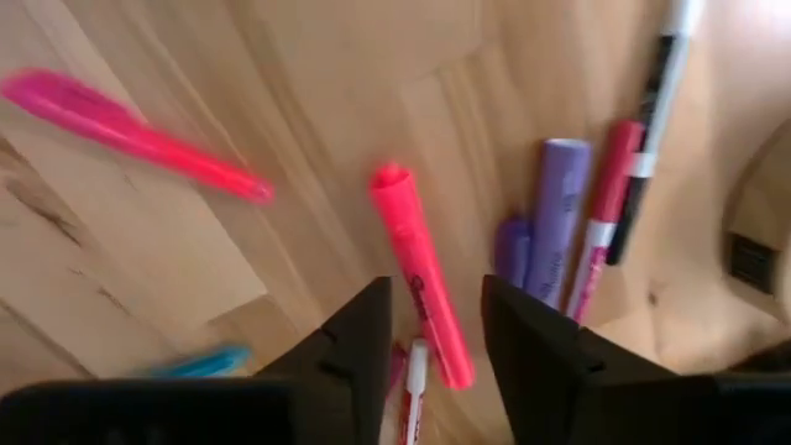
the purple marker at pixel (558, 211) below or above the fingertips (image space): above
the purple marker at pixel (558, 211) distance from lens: 17.5 cm
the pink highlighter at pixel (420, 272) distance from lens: 17.7 cm
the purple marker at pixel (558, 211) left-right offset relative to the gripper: right by 5.8 cm
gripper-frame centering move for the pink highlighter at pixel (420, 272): left by 0.2 cm / down by 2.6 cm
